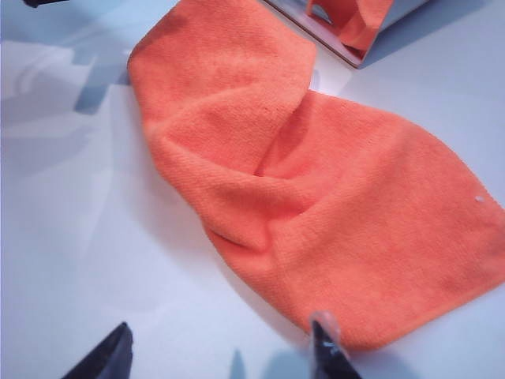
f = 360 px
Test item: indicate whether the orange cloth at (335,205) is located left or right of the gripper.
Right
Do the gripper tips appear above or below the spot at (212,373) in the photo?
Above
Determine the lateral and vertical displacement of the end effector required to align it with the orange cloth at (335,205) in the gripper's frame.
Right: 2.1 inches, then down: 1.4 inches
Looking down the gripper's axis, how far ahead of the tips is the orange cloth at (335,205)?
About 4.3 inches
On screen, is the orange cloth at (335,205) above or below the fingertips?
Above
